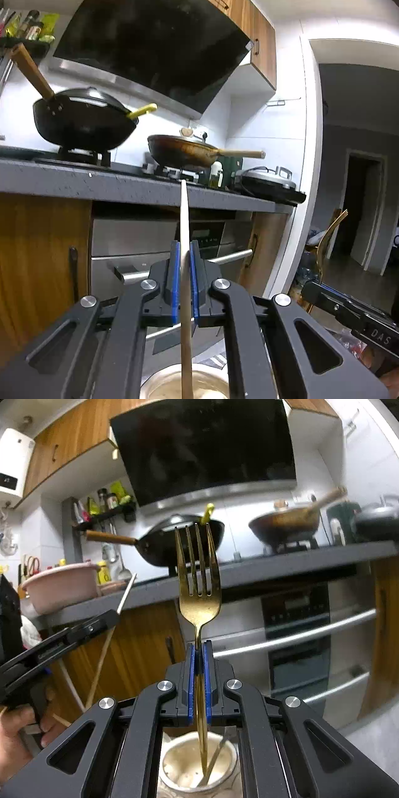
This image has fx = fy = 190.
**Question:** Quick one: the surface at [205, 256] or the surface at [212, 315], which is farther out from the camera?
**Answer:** the surface at [205, 256]

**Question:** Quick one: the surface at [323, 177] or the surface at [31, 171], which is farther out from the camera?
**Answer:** the surface at [323, 177]

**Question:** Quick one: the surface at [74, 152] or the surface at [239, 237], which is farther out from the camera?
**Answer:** the surface at [239, 237]

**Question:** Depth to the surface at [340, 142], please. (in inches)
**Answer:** 107.1 inches

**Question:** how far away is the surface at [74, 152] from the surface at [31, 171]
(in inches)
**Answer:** 13.7 inches

